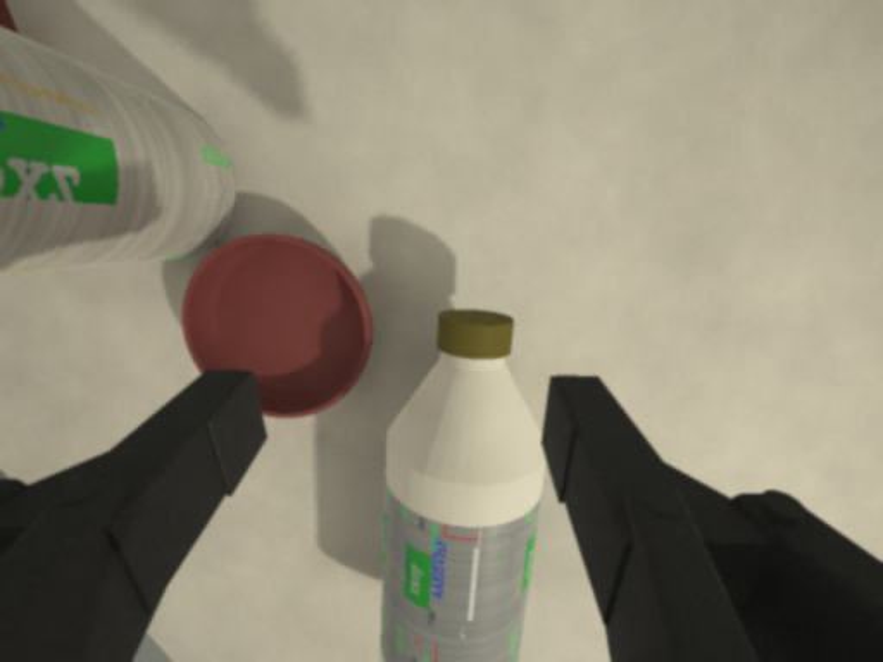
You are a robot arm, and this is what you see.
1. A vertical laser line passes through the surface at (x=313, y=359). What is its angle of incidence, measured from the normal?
about 0°
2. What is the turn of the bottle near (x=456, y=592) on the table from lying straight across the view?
about 87°
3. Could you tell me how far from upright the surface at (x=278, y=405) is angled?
about 10°
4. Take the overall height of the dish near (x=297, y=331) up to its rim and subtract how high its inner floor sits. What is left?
about 1.7 centimeters
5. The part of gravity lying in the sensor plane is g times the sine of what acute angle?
about 14°
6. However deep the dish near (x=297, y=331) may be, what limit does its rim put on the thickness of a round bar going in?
about 7.8 centimeters
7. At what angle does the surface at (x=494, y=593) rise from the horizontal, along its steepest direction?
about 23°
